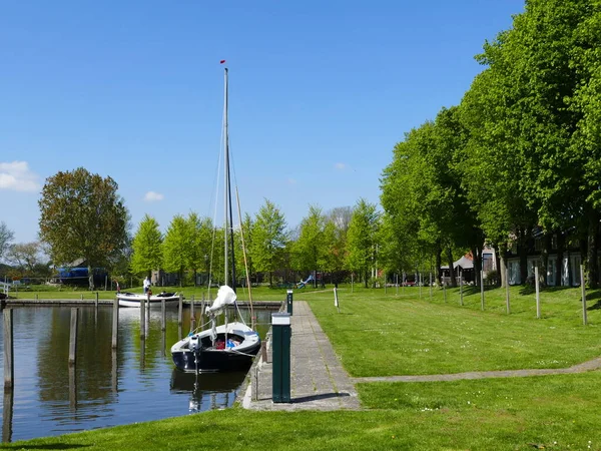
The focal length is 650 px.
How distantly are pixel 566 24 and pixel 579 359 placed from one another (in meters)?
22.3

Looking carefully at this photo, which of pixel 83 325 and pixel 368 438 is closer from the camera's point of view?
pixel 368 438

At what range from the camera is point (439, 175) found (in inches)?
2282

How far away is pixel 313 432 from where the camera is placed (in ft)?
36.4

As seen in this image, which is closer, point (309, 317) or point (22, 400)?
point (22, 400)

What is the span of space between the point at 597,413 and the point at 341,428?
4.80m

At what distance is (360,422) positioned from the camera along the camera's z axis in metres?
11.7

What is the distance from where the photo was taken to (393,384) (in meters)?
15.7

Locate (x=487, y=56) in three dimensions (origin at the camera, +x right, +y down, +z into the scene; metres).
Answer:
(13.56, -12.25, 47.41)

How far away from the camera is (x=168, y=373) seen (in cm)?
2945

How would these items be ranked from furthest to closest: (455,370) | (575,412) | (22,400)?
1. (22,400)
2. (455,370)
3. (575,412)

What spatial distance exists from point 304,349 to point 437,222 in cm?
3750

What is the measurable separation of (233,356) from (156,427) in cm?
1585

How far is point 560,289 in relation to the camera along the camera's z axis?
4744cm

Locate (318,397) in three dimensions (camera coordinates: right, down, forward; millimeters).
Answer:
(389, 3809, 14477)

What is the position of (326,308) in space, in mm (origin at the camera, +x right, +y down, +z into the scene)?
(1955, 6324, 49969)

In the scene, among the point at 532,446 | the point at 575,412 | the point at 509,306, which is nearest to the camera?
the point at 532,446

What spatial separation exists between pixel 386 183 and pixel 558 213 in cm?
4127

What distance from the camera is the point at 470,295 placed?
2323 inches

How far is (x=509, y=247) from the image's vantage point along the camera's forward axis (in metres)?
76.1

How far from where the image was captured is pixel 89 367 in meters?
31.2

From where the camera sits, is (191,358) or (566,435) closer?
(566,435)

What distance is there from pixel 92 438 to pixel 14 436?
7983 mm
